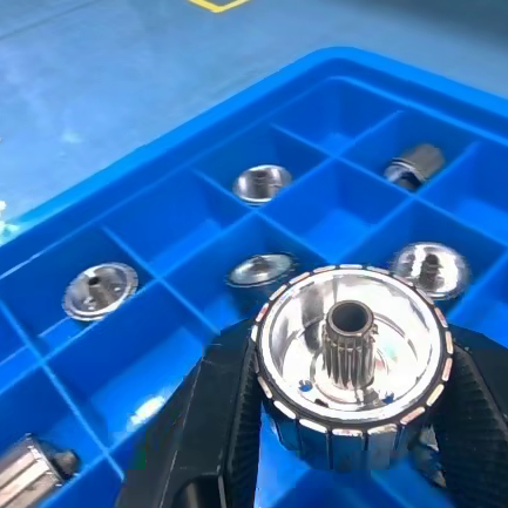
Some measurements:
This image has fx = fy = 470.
If you covered the half of the photo that doesn't show the flanged metal roller, which half would stay visible, right or left?

Right.

Is the left half of the image free of the flanged metal roller?

Yes.

